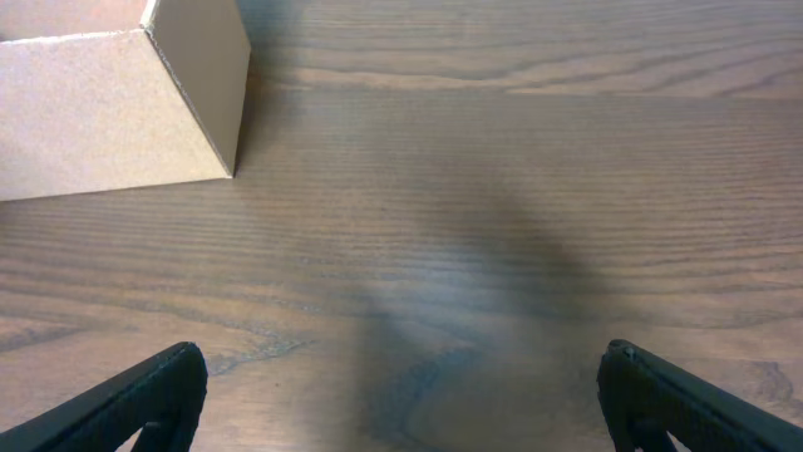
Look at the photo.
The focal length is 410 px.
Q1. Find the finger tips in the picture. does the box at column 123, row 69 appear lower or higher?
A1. Higher.

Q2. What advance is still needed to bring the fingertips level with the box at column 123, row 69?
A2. Approximately 11.9 cm.

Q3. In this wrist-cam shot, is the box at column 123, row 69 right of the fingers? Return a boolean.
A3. False

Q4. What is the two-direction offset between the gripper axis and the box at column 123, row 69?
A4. Left 12.3 cm, then up 5.9 cm.

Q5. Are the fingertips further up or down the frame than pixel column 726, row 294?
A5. Down.

